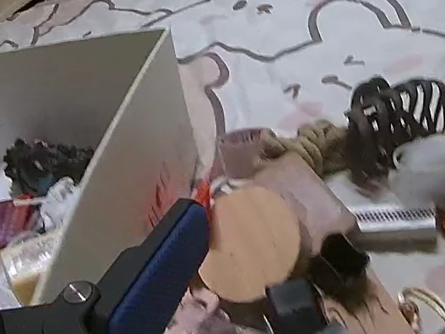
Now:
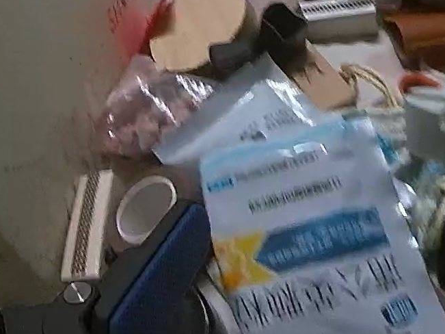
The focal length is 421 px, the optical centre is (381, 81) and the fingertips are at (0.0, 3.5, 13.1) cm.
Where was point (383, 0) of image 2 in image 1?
[441, 202]
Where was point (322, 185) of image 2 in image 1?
out of view
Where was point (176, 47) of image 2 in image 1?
[225, 270]
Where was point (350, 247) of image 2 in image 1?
out of view
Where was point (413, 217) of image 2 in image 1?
out of view
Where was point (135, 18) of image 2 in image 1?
[172, 202]
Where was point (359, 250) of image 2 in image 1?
out of view
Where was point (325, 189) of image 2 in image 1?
out of view
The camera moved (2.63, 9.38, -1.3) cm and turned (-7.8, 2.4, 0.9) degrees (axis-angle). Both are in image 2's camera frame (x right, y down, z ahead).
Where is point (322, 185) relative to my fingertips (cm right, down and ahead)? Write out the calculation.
Match in image 1: out of view, so can't triangulate
Depth ~ 13.6 cm
Right of the camera = (x - centre x) * depth / focal length = (322 - 381) * 13.6 / 421 = -1.9 cm
Down from the camera = (y - centre y) * depth / focal length = (185 - 81) * 13.6 / 421 = 3.4 cm
From the fingertips = (right, down, depth) - fingertips = (-1.9, 3.4, 13.6) - (0.0, 3.5, 13.1) = (-1.9, -0.1, 0.5) cm
Between the fingers? maybe
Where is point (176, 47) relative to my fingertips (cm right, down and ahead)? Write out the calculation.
Match in image 1: (225, 270)
Lens distortion: too large to triangulate
Depth ~ 21.8 cm
Right of the camera ~ -11.6 cm
Down from the camera ~ -1.9 cm
From the fingertips = (right, down, depth) - fingertips = (-11.6, -1.9, 21.8) - (0.0, 3.5, 13.1) = (-11.6, -5.4, 8.7) cm
Between the fingers? no
